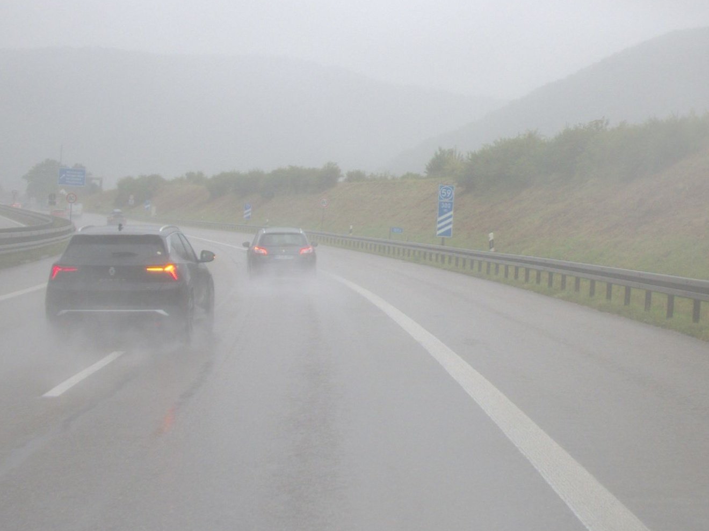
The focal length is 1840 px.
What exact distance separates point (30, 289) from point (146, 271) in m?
1.38

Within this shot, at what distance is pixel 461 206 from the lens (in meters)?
77.0

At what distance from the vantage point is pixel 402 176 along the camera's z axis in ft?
252

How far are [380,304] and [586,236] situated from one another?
13088mm

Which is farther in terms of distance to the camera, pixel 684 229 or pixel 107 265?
pixel 684 229

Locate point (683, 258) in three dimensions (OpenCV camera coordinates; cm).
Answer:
(872, -19, 4866)

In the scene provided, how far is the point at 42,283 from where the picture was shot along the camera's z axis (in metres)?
21.7

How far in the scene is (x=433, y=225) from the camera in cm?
7691

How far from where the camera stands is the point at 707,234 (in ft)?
163

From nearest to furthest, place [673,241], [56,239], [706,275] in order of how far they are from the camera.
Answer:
[56,239] < [706,275] < [673,241]

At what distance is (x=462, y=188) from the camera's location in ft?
252

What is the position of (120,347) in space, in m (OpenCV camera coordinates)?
(-2.77, 0.97, 21.83)

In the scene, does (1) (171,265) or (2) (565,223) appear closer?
(1) (171,265)

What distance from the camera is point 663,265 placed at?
49.3 metres

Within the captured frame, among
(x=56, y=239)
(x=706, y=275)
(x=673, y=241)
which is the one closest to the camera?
(x=56, y=239)

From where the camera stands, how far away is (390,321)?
3038 inches

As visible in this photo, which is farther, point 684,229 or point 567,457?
point 684,229

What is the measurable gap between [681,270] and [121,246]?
2735 cm

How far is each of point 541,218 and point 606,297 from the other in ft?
132

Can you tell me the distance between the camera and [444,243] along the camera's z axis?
7702cm

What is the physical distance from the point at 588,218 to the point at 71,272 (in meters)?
56.2

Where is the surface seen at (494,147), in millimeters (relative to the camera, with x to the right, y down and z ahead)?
(5867, -4886, 76790)

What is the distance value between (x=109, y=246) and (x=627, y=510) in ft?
42.3
